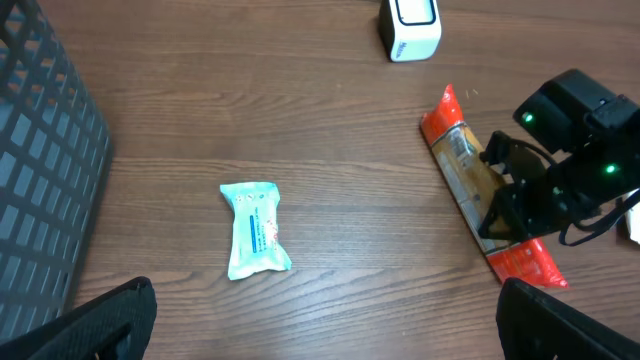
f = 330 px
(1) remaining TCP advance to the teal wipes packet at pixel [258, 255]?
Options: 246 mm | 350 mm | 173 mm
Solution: 246 mm
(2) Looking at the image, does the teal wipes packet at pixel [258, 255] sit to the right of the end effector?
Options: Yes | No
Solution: No
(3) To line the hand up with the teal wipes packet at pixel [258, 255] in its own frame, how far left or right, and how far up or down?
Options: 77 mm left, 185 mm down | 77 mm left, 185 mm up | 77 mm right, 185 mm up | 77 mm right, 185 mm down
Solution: 77 mm left, 185 mm down
